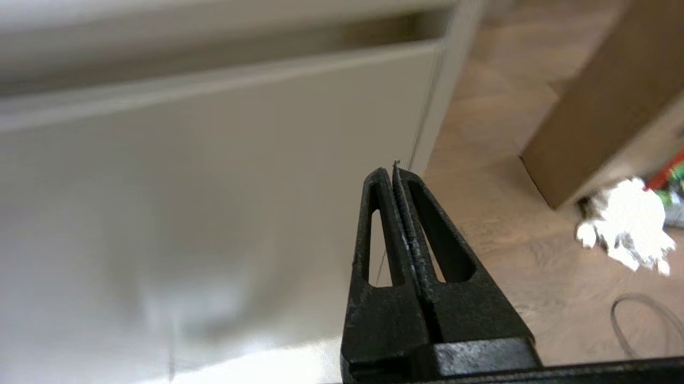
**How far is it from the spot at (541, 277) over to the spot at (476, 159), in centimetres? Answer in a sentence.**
It's about 39.0 centimetres.

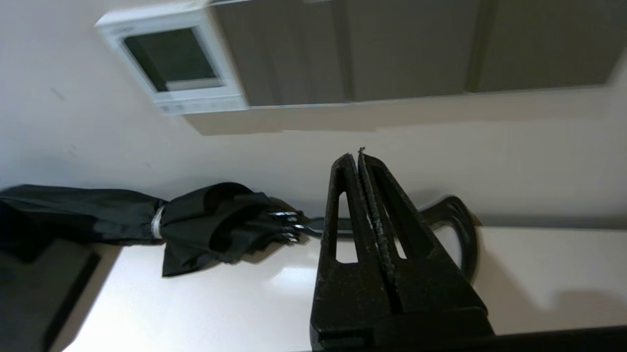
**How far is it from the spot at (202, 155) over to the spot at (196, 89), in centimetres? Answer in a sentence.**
It's about 11.7 centimetres.

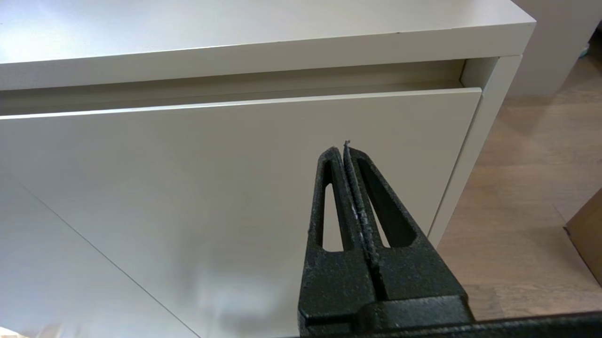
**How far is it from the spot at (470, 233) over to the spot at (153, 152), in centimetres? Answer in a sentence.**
It's about 97.6 centimetres.

